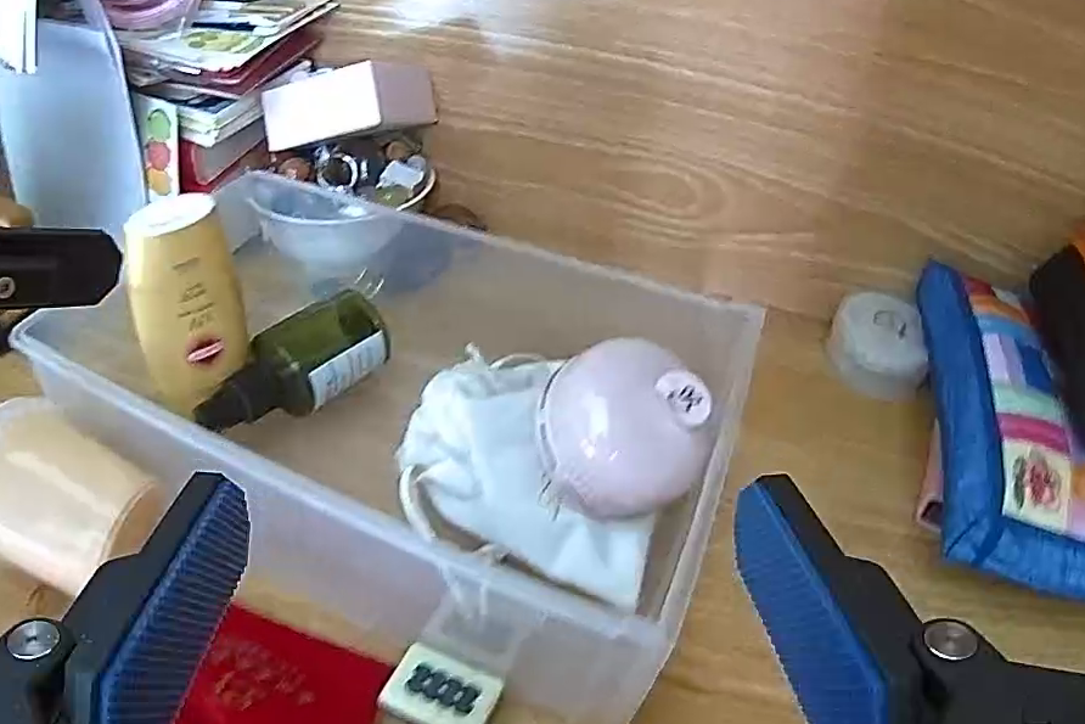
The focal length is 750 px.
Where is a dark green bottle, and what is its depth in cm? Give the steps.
Position in the image: (311, 363)
Endpoints: (264, 329), (314, 411)
Size in the image = √((314 − 264)² + (411 − 329)²) = 96 px
Real size ≈ 4.0 cm
Depth = focal length × real size / size in the image = 750 × 4.0 / 96 = 31.2 cm
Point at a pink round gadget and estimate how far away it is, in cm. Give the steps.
Position in the image: (628, 430)
Endpoints: (612, 338), (643, 515)
Size in the image = √((643 − 612)² + (515 − 338)²) = 180 px
Real size ≈ 6.1 cm
Depth = focal length × real size / size in the image = 750 × 6.1 / 180 = 25.4 cm
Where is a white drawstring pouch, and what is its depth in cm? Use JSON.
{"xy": [512, 497], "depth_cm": 24.7}
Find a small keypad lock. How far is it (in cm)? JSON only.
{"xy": [442, 691], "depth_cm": 21.1}
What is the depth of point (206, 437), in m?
0.216
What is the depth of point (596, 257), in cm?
44.4
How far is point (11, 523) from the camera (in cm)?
20.5
